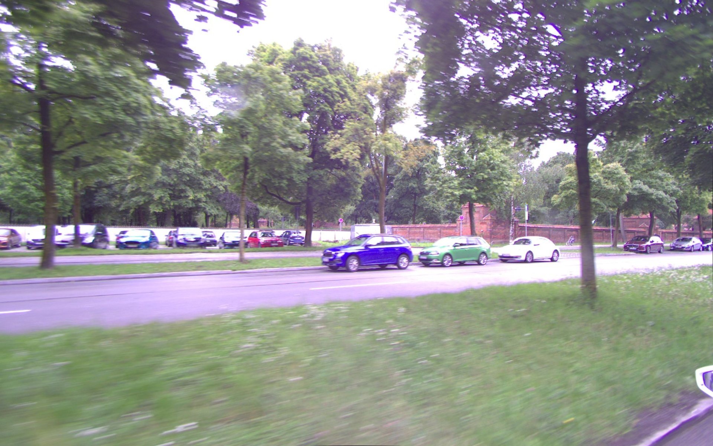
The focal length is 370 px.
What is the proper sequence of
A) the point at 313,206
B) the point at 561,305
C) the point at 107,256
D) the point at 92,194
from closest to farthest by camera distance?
1. the point at 561,305
2. the point at 107,256
3. the point at 313,206
4. the point at 92,194

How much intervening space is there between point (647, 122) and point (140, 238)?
2477 centimetres

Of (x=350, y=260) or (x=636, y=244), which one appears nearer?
(x=350, y=260)

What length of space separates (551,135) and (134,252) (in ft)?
62.0

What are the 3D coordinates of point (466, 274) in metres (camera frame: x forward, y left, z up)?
(12.53, -3.67, -1.59)

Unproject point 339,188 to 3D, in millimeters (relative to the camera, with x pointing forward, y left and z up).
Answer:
(25677, 1399, 2463)

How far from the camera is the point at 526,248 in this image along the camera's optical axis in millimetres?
20747

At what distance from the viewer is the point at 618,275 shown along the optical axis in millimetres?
10027

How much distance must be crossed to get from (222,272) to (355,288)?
657 centimetres

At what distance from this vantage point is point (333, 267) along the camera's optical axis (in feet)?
51.2

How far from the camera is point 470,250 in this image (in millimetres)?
18607

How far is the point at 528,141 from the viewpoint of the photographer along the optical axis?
954 centimetres

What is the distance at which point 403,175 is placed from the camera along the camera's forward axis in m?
56.9

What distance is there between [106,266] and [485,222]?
3309 centimetres

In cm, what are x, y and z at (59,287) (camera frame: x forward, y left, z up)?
(941, 771, -154)

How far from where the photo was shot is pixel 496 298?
6.77m

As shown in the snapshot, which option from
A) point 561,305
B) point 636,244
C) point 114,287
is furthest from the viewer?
point 636,244

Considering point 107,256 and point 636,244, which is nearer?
point 107,256

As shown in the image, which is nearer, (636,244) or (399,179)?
(636,244)

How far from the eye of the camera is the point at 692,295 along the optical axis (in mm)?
7076

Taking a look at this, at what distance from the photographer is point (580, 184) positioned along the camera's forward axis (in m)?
6.67

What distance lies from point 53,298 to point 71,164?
1570cm

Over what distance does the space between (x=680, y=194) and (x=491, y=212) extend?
774 inches
